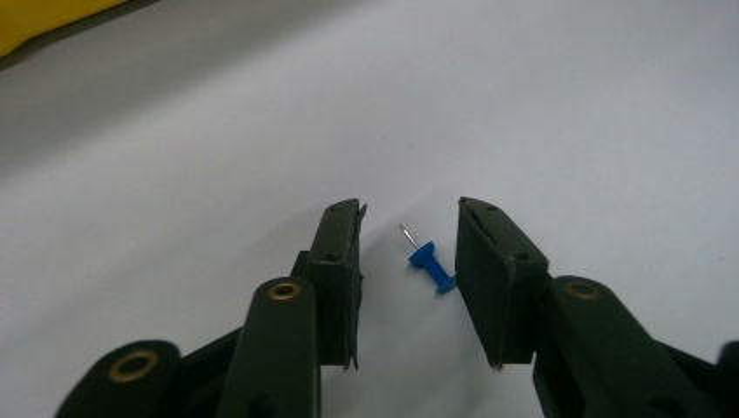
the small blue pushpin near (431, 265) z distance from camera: 11.0 cm
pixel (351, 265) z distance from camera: 7.7 cm
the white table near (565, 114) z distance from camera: 14.0 cm
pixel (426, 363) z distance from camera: 10.2 cm
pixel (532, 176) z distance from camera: 12.8 cm
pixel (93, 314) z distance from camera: 10.9 cm
